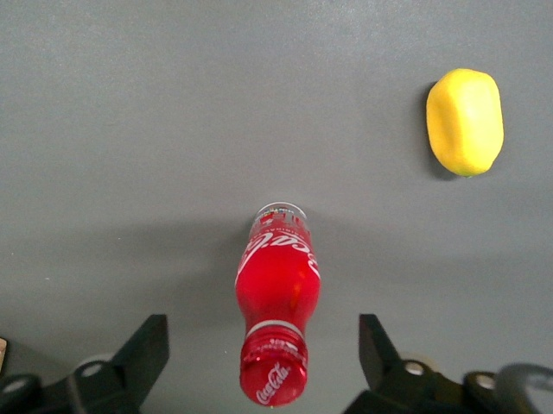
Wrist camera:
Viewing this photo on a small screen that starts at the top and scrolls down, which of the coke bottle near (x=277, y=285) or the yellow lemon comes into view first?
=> The yellow lemon.
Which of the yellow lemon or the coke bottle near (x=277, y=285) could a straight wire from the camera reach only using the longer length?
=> The yellow lemon.
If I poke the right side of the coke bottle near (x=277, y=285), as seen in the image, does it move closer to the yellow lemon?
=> No.
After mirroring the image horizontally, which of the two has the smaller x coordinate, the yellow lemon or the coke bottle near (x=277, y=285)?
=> The yellow lemon.
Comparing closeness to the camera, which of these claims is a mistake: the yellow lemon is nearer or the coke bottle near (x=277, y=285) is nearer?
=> The yellow lemon is nearer.
